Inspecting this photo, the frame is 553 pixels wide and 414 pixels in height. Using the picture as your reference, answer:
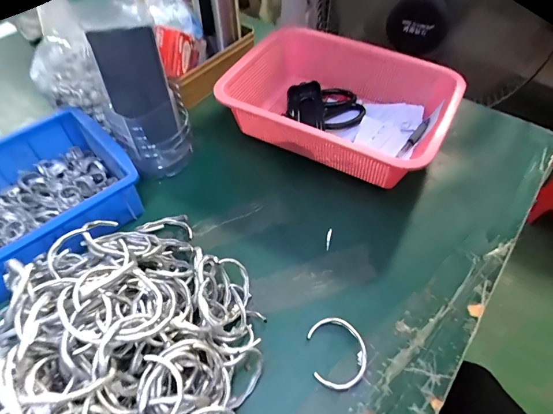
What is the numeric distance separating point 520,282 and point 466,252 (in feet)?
3.259

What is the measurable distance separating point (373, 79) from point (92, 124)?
1.339 feet

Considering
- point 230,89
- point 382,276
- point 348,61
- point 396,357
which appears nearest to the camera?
point 396,357

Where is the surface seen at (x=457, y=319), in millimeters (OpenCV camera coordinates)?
(190, 118, 393)

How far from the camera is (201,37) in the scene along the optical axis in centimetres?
59.3

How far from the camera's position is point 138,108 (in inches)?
18.21

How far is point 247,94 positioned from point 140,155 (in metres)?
0.178

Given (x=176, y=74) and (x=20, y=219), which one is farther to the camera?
(x=176, y=74)

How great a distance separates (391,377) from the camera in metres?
0.357

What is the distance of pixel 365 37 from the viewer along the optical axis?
2.193 ft

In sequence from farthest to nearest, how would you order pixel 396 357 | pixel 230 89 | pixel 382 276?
pixel 230 89
pixel 382 276
pixel 396 357

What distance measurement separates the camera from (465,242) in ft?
1.440

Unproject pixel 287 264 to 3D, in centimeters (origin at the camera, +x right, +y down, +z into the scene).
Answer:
(1.3, 6.6, 42.7)

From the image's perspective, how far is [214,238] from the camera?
0.445 meters

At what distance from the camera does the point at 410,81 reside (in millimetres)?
539

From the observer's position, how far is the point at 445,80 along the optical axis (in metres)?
0.498

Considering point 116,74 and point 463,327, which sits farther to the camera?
point 116,74

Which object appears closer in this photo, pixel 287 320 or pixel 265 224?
pixel 287 320

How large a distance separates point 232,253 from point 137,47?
25.9cm

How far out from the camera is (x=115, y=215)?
17.26 inches

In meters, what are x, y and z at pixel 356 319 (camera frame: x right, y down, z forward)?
(0.083, 0.118, 0.389)

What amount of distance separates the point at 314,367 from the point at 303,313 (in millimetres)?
55

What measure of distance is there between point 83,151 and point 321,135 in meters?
0.333
